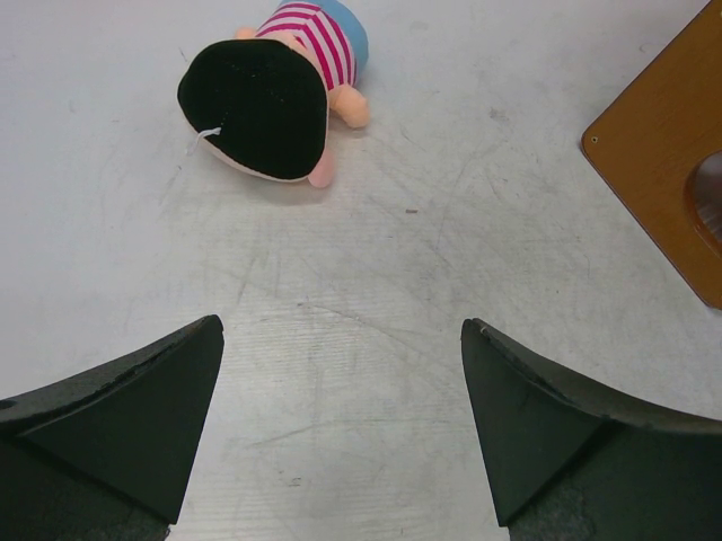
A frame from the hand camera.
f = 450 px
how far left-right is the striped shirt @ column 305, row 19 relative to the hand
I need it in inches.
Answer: Left: 1.6 inches
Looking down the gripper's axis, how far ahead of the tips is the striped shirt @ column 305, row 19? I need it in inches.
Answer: 11.0 inches
